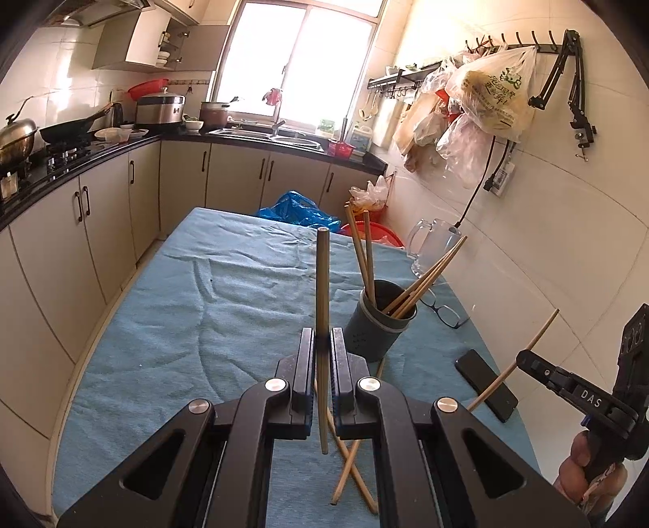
Could you estimate how far point (172, 238) is from the camera?

17.9 in

How far are point (347, 77) and point (224, 73) from each other?

39.1 in

In the actual world, point (147, 310) is how far from point (228, 363)?

6.0 in

camera to point (224, 73) distance pls

55.5 in

